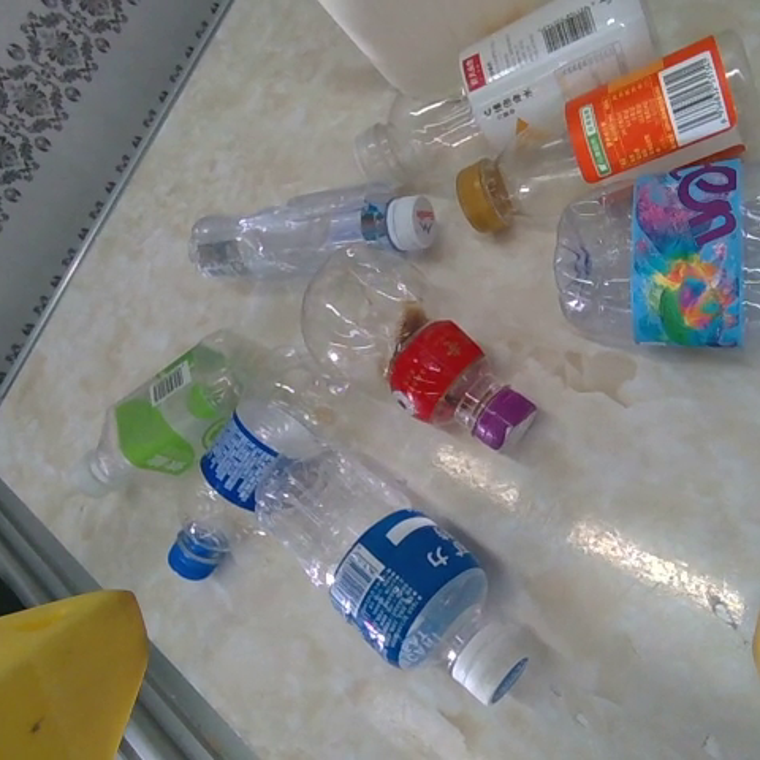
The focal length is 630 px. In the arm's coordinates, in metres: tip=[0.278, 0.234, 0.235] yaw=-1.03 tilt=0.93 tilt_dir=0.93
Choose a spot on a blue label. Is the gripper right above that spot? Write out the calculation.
Blue label: at (687, 209)
Spot straight below the gripper: (672, 631)
Offset right in the picture ≈ 0.038 m
Offset up in the picture ≈ 0.179 m
Picture right, in the arm's axes = (cos(yaw), sin(yaw)) = (cos(-1.03), sin(-1.03)) = (0.515, -0.857)
Picture up, in the arm's axes = (-sin(yaw), cos(yaw)) = (0.857, 0.515)
Move = offset right × picture right + offset up × picture up = 0.038 × (0.515, -0.857) + 0.179 × (0.857, 0.515) = (0.173, 0.060) m
New position = tip + move = (0.278, 0.234) + (0.173, 0.060) = (0.451, 0.294) m
Length of the move = √(0.173² + 0.060²) = 0.183 m
Lined up (within 0.02 m)? 0.183 ≥ 0.02, so no
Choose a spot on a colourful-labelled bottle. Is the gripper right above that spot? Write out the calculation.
Colourful-labelled bottle: at (680, 111)
Spot straight below the gripper: (672, 631)
Offset right in the picture ≈ 0.043 m
Offset up in the picture ≈ 0.229 m
Picture right, in the arm's axes = (cos(yaw), sin(yaw)) = (cos(-1.03), sin(-1.03)) = (0.515, -0.857)
Picture up, in the arm's axes = (-sin(yaw), cos(yaw)) = (0.857, 0.515)
Move = offset right × picture right + offset up × picture up = 0.043 × (0.515, -0.857) + 0.229 × (0.857, 0.515) = (0.218, 0.081) m
New position = tip + move = (0.278, 0.234) + (0.218, 0.081) = (0.496, 0.315) m
Length of the move = √(0.218² + 0.081²) = 0.233 m
Lined up (within 0.02 m)? 0.233 ≥ 0.02, so no
